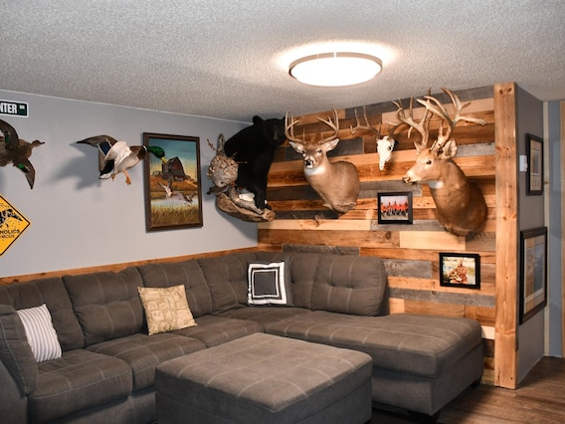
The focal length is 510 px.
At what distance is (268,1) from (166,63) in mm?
1092

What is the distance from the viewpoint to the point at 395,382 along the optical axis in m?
3.44

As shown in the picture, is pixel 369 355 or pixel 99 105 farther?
pixel 99 105

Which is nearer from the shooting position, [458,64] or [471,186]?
[458,64]

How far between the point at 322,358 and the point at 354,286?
4.74ft

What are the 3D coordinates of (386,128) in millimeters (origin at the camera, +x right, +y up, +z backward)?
(909, 727, -4501)

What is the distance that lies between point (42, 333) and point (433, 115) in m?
3.31

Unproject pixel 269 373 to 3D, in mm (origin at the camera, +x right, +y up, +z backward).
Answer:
(-73, -885, -2812)

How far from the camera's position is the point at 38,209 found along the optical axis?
3.75 meters

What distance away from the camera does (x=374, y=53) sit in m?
2.96

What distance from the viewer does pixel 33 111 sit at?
373 centimetres

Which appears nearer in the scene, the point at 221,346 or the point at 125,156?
the point at 221,346

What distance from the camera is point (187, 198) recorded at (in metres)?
4.82

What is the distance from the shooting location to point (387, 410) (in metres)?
3.59

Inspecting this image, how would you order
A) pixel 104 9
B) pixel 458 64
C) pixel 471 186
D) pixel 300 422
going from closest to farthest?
1. pixel 104 9
2. pixel 300 422
3. pixel 458 64
4. pixel 471 186

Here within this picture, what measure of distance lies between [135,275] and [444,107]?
9.00ft

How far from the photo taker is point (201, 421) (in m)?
2.78

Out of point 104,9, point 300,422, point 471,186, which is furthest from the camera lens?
point 471,186

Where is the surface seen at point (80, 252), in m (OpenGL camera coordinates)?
(-1.58, -0.31, -3.99)

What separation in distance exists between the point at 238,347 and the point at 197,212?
6.18 ft

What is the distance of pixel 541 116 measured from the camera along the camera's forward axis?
4.54 m

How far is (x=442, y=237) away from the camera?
4.23 m

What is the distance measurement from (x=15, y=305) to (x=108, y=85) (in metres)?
1.59
